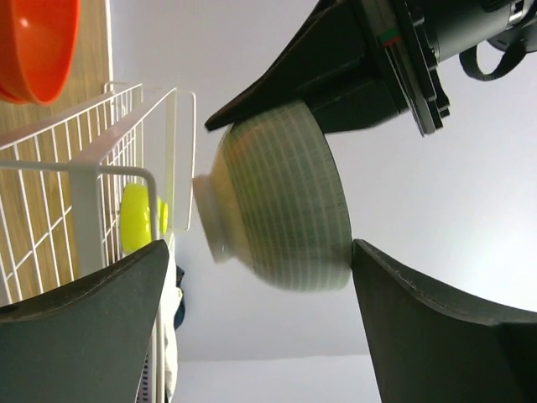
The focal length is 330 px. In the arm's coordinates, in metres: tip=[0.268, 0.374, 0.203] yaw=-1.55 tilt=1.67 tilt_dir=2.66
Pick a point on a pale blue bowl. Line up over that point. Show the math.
Pale blue bowl: at (281, 197)
Going straight down, the gripper lands at: (247, 246)
Gap right in the image ≈ 0.021 m
Gap up in the image ≈ -0.018 m (measured in the arm's xy plane; from this camera angle, the point appears above the landing spot)
Image right, in the arm's axes = (cos(yaw), sin(yaw)) = (cos(-1.55), sin(-1.55)) = (0.021, -1.000)
Image up, in the arm's axes = (-sin(yaw), cos(yaw)) = (1.000, 0.021)
Move = gap right × image right + gap up × image up = 0.021 × (0.021, -1.000) + (-0.018) × (1.000, 0.021) = (-0.018, -0.021) m
Goal = tip + move = (0.268, 0.374) + (-0.018, -0.021) = (0.250, 0.353) m
Distance to move = √((-0.018)² + (-0.021)²) = 0.028 m
Already lined up (within 0.02 m)? 0.028 ≥ 0.02, so no
